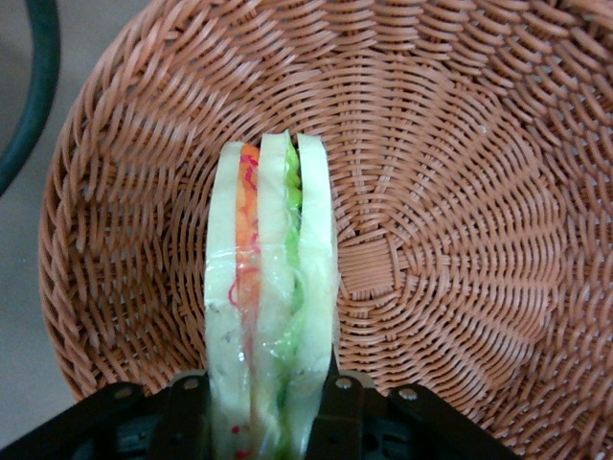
Input: what is distance between the round reddish-brown wicker basket near (x=460, y=192) and pixel (x=512, y=140)
Report lengths in cm.
Output: 3.7 cm
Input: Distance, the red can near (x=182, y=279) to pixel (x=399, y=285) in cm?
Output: no red can in view
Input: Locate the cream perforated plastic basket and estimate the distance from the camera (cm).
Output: not in frame
Input: Between pixel (x=14, y=199) and pixel (x=107, y=187), which is further from where the shot was taken?
Output: pixel (x=14, y=199)
